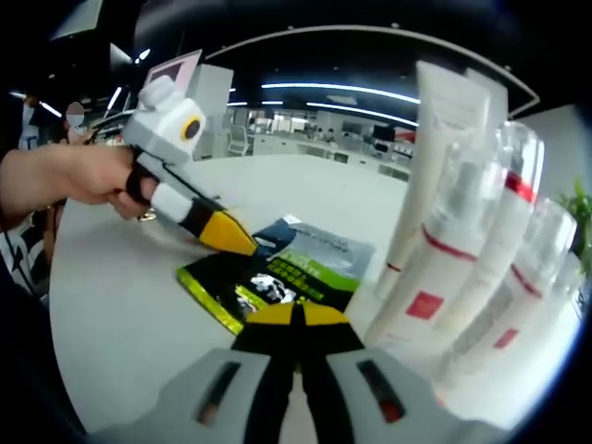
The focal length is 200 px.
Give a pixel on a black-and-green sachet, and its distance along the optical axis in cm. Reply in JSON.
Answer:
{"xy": [268, 289], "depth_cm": 13.8}

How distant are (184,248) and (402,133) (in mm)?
5085

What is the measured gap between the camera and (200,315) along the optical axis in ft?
0.350

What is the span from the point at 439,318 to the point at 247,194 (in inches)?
12.56

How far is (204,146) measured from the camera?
364.0 centimetres

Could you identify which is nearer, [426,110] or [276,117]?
[426,110]

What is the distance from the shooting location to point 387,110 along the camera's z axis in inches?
147.05

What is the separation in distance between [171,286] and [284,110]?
515.0cm

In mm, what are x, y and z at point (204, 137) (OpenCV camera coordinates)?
(-1935, -1769, 3593)

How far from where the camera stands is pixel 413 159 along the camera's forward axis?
10.5 cm

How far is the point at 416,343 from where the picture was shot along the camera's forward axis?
0.240ft

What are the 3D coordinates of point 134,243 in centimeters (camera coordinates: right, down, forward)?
(-16.9, 2.5, 15.2)

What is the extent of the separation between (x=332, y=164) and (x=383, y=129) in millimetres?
4107

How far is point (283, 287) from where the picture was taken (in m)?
0.141

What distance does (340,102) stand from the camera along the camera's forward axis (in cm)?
402.4

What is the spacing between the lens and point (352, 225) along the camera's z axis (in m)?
0.279

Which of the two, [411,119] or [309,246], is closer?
[309,246]

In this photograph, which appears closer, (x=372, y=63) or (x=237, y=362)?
(x=237, y=362)
